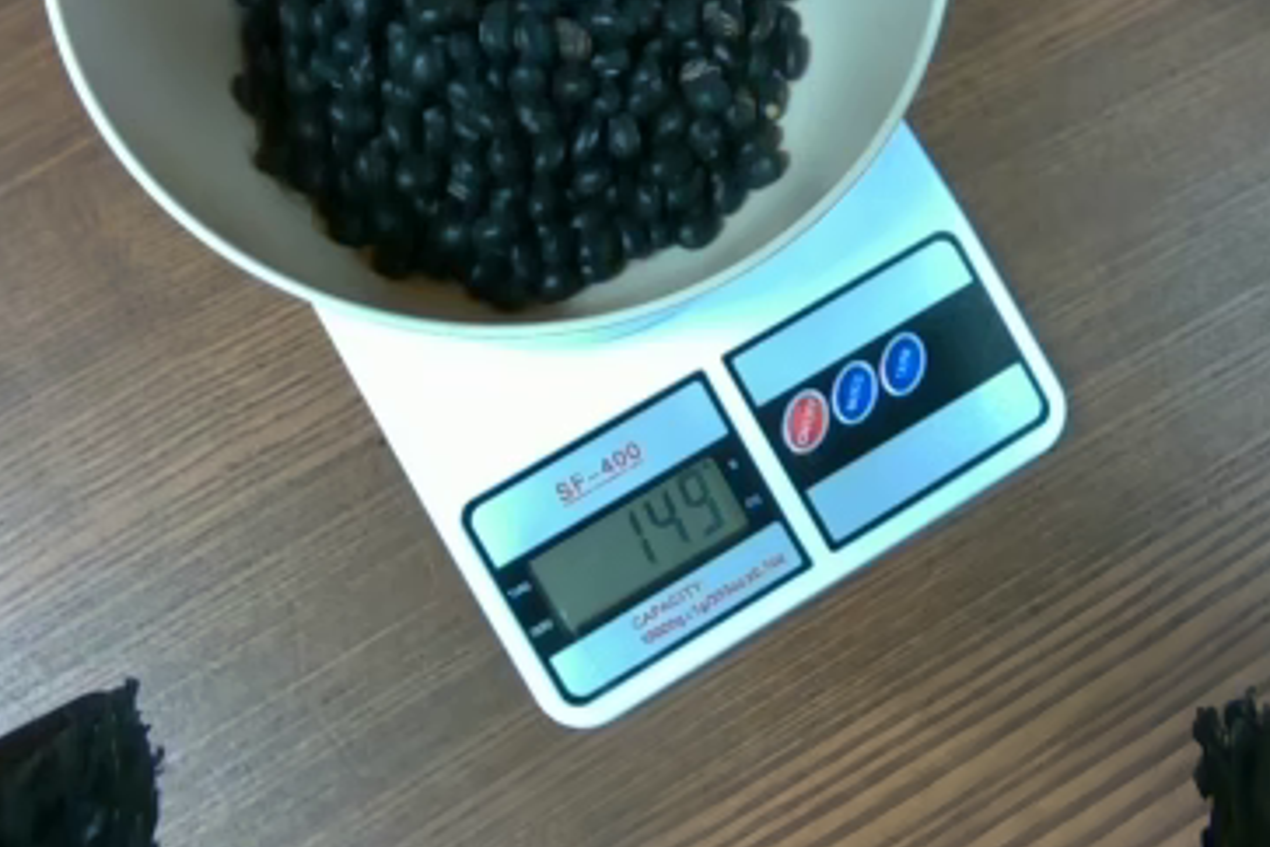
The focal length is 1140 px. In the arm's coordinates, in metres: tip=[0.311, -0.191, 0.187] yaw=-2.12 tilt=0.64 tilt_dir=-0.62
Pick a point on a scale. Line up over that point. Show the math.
Scale: at (708, 460)
Going straight down, the gripper lands at: (660, 638)
Gap right in the image: about 0.011 m
Gap up in the image: about 0.043 m
Image right, in the arm's axes = (cos(yaw), sin(yaw)) = (cos(-2.12), sin(-2.12)) = (-0.522, -0.853)
Image up, in the arm's axes = (-sin(yaw), cos(yaw)) = (0.853, -0.522)
Move = gap right * image right + gap up * image up = 0.011 * (-0.522, -0.853) + 0.043 * (0.853, -0.522) = (0.031, -0.032) m
Goal = tip + move = (0.311, -0.191) + (0.031, -0.032) = (0.342, -0.223) m
Length of the move = sqrt(0.031^2 + (-0.032)^2) = 0.045 m
Already lined up (within 0.02 m)? 0.045 >= 0.02, so no
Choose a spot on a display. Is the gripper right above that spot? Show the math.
Display: at (676, 519)
Going straight down, the gripper lands at: (660, 638)
Gap right in the image: about 0.004 m
Gap up in the image: about 0.028 m
Image right, in the arm's axes = (cos(yaw), sin(yaw)) = (cos(-2.12), sin(-2.12)) = (-0.522, -0.853)
Image up, in the arm's axes = (-sin(yaw), cos(yaw)) = (0.853, -0.522)
Move = gap right * image right + gap up * image up = 0.004 * (-0.522, -0.853) + 0.028 * (0.853, -0.522) = (0.022, -0.018) m
Goal = tip + move = (0.311, -0.191) + (0.022, -0.018) = (0.333, -0.209) m
Length of the move = sqrt(0.022^2 + (-0.018)^2) = 0.028 m
Lined up (within 0.02 m)? 0.028 >= 0.02, so no
